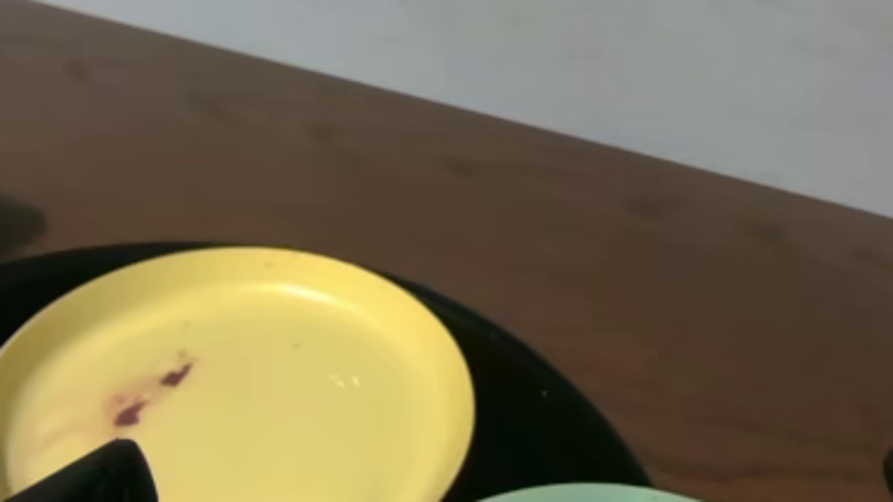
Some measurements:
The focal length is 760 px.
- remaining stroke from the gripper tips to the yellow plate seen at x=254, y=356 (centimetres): 21
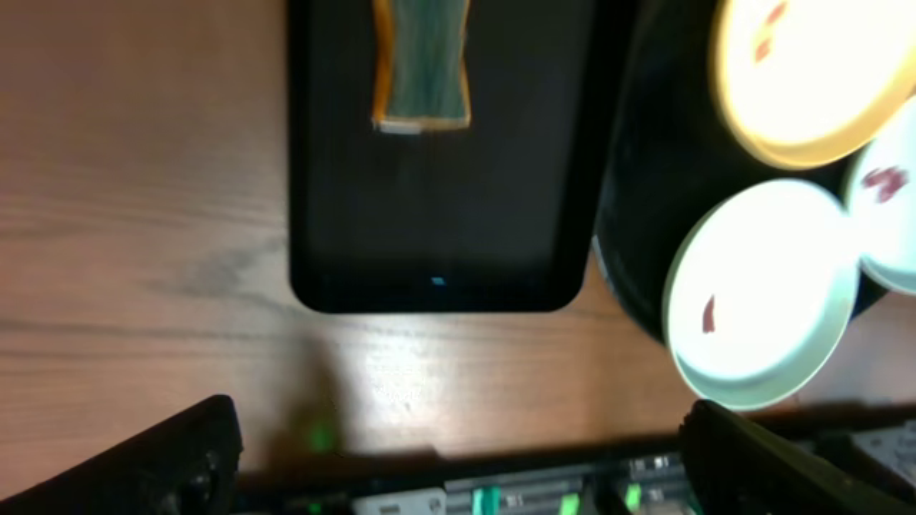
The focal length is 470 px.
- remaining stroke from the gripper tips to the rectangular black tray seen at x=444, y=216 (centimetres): 22
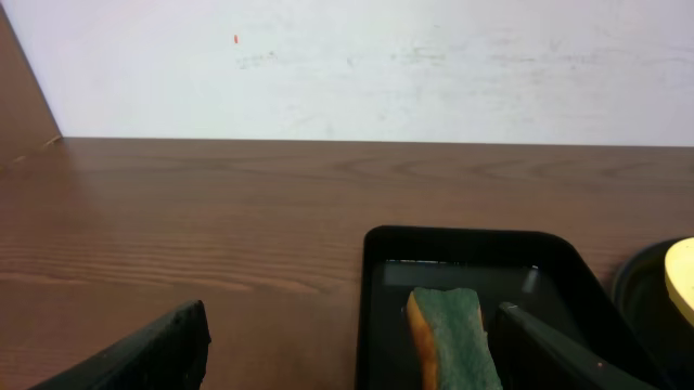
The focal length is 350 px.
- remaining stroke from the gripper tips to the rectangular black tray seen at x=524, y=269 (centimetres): 20
